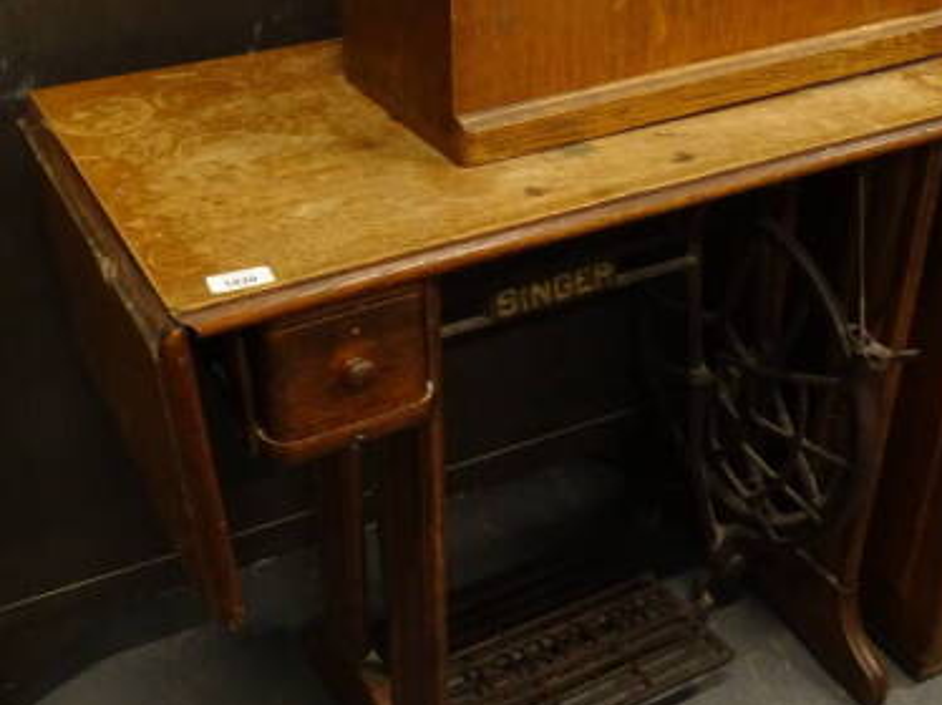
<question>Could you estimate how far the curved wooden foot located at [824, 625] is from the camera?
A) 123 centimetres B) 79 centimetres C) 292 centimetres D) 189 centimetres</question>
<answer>D) 189 centimetres</answer>
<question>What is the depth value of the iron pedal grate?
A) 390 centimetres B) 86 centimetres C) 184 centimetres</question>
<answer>C) 184 centimetres</answer>
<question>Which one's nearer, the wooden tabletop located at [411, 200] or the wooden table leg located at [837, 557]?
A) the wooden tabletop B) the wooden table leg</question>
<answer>A) the wooden tabletop</answer>
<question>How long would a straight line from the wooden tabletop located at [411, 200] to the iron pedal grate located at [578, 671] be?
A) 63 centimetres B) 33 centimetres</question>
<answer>A) 63 centimetres</answer>
